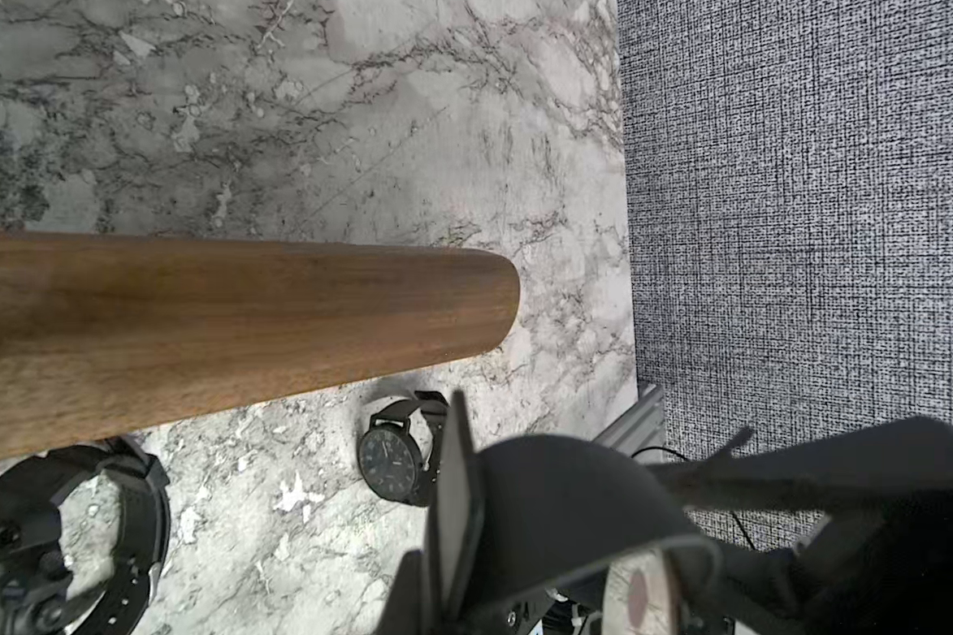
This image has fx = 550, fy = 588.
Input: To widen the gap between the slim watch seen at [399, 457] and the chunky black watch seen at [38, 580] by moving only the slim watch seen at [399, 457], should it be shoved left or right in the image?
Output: right
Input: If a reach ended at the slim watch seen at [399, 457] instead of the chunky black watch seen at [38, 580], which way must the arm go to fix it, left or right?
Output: left
